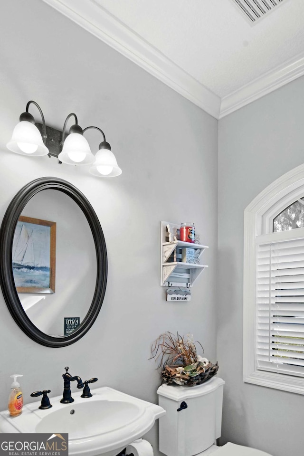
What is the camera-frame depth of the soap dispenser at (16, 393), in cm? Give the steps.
Opposite edges: (15, 374), (15, 416)
Real size parallel to the image plane ≈ 15.7 cm
Apparent size = 416 − 374 = 42 px
Focal length ≈ 360 px
Distance from the camera = focal length × real size / apparent size = 360 × 15.7 / 42 = 134.6 cm
